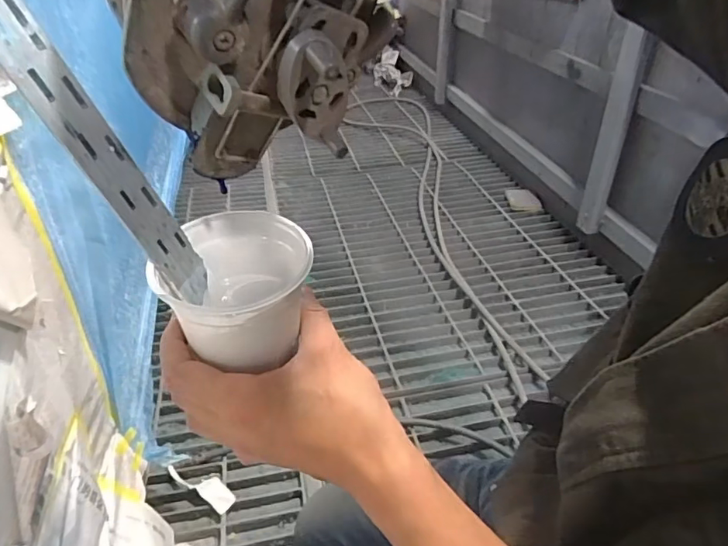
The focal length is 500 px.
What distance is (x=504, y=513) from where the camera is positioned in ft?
1.391

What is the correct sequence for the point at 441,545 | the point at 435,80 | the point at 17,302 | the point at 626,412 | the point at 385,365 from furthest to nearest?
the point at 435,80 → the point at 385,365 → the point at 17,302 → the point at 626,412 → the point at 441,545

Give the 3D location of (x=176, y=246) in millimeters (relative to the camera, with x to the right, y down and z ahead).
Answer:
(-105, -15, 277)

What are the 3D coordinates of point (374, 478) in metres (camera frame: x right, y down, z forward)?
(0.005, 0.101, 0.244)

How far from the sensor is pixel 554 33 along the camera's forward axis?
1502 mm

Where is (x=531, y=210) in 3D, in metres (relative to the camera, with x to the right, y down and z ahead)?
(0.553, -0.206, 1.635)

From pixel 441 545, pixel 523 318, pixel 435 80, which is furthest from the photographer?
pixel 435 80

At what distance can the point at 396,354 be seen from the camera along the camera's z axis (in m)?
1.133

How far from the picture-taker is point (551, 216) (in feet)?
5.243

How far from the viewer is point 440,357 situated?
1.120 meters

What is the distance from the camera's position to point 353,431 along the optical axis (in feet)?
0.820

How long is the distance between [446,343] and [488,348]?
3.68 inches

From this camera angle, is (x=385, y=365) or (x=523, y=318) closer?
(x=385, y=365)

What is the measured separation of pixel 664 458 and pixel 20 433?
1.452 feet

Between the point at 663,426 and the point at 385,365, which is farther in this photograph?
the point at 385,365

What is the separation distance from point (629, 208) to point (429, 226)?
576 mm

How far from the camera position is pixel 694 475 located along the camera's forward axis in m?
0.229

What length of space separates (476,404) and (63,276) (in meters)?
0.778

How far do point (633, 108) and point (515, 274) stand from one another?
0.494 meters

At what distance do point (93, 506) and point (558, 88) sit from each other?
4.988 feet

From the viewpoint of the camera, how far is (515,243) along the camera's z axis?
149.5cm

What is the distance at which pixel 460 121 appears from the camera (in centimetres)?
219.8

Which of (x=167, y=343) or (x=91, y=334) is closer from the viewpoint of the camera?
(x=167, y=343)
